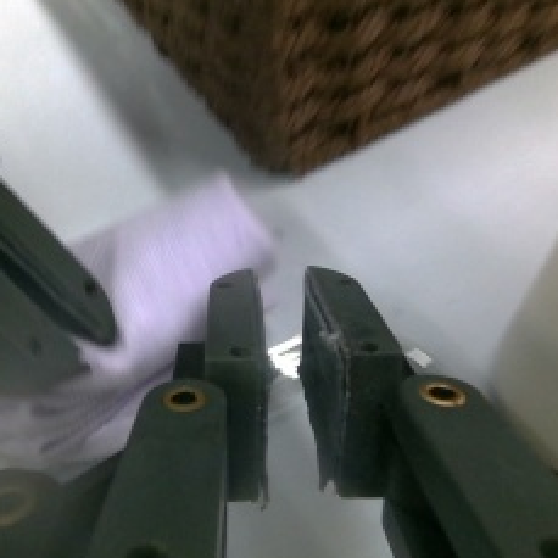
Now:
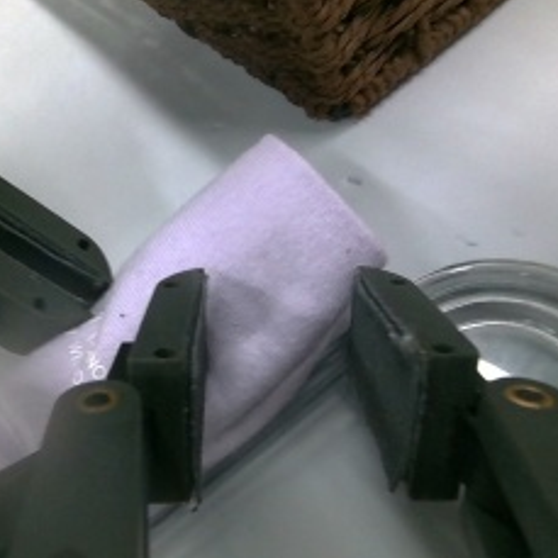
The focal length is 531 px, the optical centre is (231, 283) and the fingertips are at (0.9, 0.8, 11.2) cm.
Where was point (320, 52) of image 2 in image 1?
[275, 116]
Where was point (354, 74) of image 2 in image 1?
[299, 142]
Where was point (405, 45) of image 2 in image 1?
[345, 129]
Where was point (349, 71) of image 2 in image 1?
[295, 139]
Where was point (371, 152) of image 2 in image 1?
[299, 212]
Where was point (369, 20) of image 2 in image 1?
[321, 102]
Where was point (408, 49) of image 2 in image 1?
[346, 133]
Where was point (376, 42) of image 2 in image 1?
[322, 121]
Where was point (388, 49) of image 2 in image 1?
[331, 129]
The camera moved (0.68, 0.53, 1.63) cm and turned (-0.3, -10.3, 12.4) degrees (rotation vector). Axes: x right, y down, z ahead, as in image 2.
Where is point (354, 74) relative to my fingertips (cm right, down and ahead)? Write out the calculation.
Same point in image 1: (299, 142)
Lens distortion: small
Corrected for the turn = (299, 142) rotated by (0.3, 10.3, -12.4) degrees = (365, 112)
Disparity in y = 112 − 74 = 38 px
Pixels from centre = 112 − 283 = -171 px
Depth = (focal length × move down − pixels from centre × move ahead) / disparity = (531 × 0.53 − (-171) × 1.63) / 38 = (281.43 − (-278.73)) / 38 = 560.16 / 38 = 14.7 cm
Right of the camera = (x − centre x) × depth / focal length = (354 − 231) × 14.7 / 531 = 3.4 cm
Down from the camera = (y − centre y) × depth / focal length = (74 − 283) × 14.7 / 531 = -5.8 cm
Offset = (right, down, depth) − fingertips = (3.4, -5.8, 14.7) − (0.9, 0.8, 11.2) = (2.5, -6.6, 3.5) cm
Between the fingers? no
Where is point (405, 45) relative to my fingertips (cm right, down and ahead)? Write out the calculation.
Same point in image 1: (345, 129)
Lens distortion: small
Corrected for the turn = (345, 129) rotated by (0.3, 10.3, -12.4) degrees = (410, 85)
Disparity in y = 85 − 45 = 40 px
Pixels from centre = 85 − 283 = -198 px
Depth = (focal length × move down − pixels from centre × move ahead) / disparity = (531 × 0.53 − (-198) × 1.63) / 40 = (281.43 − (-322.74)) / 40 = 604.17 / 40 = 15.1 cm
Right of the camera = (x − centre x) × depth / focal length = (405 − 231) × 15.1 / 531 = 4.9 cm
Down from the camera = (y − centre y) × depth / focal length = (45 − 283) × 15.1 / 531 = -6.8 cm
Offset = (right, down, depth) − fingertips = (4.9, -6.8, 15.1) − (0.9, 0.8, 11.2) = (4.0, -7.6, 3.9) cm
Between the fingers? no
